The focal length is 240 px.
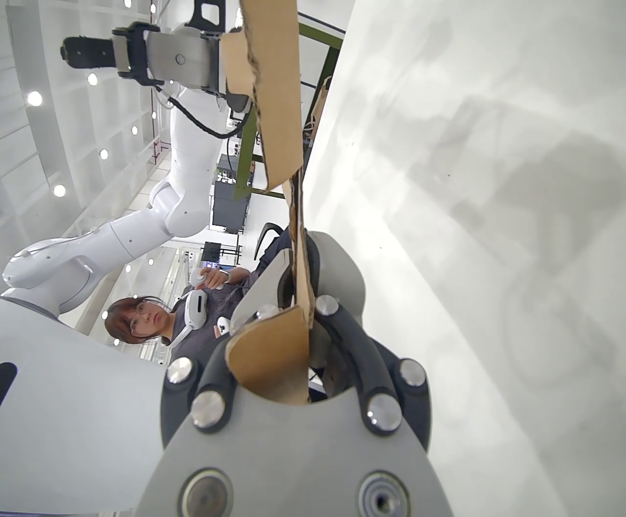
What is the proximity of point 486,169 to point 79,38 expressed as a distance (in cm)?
31.8

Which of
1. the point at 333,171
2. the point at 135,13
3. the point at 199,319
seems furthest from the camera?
the point at 135,13

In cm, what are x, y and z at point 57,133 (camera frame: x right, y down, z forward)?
(-428.1, -188.5, 366.4)

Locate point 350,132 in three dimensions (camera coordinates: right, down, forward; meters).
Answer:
(0.078, -0.193, 0.402)

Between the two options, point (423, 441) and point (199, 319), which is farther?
point (199, 319)

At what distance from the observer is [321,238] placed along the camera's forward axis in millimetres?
122

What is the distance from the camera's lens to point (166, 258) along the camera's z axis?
219.36 inches

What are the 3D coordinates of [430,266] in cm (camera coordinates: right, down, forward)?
(12.1, 2.2, 22.0)

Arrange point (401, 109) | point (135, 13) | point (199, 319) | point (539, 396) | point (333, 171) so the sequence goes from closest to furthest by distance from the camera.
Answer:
1. point (539, 396)
2. point (401, 109)
3. point (333, 171)
4. point (199, 319)
5. point (135, 13)

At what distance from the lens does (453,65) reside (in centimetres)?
20.8

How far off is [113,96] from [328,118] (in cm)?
658.8

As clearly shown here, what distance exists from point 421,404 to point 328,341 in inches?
1.41

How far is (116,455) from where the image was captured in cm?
26.8

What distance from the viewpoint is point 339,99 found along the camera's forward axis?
0.46 metres

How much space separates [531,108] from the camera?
0.14 m

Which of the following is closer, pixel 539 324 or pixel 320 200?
pixel 539 324

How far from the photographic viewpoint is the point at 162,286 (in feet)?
17.23

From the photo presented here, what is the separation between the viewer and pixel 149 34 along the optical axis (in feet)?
0.61

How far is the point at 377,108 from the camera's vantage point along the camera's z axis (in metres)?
0.33

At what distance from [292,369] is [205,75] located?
0.846 feet

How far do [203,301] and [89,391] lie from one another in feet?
2.09

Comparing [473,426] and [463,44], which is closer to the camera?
[473,426]

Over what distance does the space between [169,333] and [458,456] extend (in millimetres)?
1060
